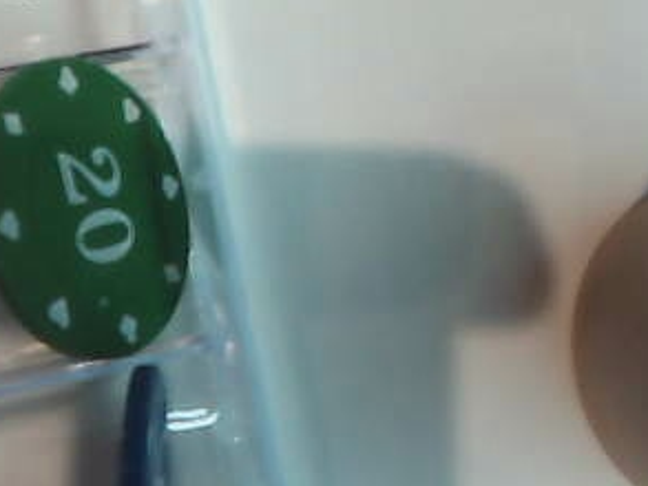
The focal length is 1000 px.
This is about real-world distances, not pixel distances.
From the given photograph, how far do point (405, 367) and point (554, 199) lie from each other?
37mm

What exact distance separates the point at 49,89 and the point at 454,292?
0.233 ft

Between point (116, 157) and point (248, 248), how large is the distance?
0.031 m

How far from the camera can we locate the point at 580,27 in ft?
0.558

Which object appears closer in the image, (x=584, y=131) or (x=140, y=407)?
(x=140, y=407)

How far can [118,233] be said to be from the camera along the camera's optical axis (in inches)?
5.16

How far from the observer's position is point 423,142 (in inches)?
6.41

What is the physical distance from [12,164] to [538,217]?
8.5 centimetres

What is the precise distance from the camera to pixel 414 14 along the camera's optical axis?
164 millimetres

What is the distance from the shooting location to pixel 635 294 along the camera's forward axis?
0.147 meters

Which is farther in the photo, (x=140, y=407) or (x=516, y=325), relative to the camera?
(x=516, y=325)

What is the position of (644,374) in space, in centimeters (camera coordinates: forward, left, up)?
(14.3, -4.3, -1.7)

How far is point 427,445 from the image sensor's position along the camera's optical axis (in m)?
0.160

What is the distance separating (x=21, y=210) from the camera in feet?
0.413

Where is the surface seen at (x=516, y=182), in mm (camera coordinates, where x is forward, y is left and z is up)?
(166, -31, 10)

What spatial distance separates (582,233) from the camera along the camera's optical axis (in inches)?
6.60

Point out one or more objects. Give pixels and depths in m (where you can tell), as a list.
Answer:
- blue chip (142,458)
- green chip (76,206): 0.129 m
